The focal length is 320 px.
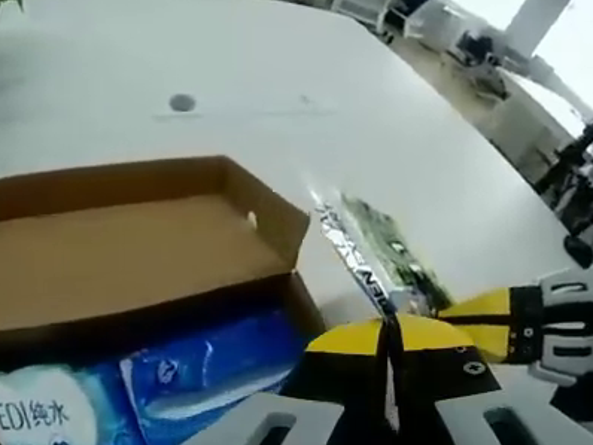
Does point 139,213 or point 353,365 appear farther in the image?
point 139,213

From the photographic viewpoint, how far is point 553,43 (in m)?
2.852

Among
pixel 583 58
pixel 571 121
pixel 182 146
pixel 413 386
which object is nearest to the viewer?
pixel 413 386

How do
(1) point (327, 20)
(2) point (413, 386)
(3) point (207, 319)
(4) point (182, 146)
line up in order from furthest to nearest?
(1) point (327, 20)
(4) point (182, 146)
(3) point (207, 319)
(2) point (413, 386)

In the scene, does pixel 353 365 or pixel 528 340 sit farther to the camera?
pixel 528 340

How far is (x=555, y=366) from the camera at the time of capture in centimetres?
11.9

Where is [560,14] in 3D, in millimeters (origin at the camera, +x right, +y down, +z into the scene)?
(3622, -2991, 2577)

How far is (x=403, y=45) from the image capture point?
3409mm

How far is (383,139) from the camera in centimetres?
51.2

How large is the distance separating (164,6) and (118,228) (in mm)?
633

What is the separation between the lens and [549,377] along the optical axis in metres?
0.121

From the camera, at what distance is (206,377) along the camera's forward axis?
7.04 inches

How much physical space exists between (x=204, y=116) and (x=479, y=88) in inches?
170.07

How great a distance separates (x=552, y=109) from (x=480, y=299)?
2309 mm

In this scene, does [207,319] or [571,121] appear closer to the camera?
[207,319]

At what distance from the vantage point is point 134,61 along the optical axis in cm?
43.1

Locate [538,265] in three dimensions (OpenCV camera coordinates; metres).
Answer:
(0.409, 0.091, 0.429)

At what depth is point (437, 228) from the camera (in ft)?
1.359

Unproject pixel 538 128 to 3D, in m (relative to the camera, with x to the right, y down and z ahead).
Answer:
(1.950, -0.742, 1.946)

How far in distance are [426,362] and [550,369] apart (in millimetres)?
123

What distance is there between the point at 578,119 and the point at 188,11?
3.256 metres

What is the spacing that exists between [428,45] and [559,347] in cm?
464.1

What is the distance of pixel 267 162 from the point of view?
0.394 m
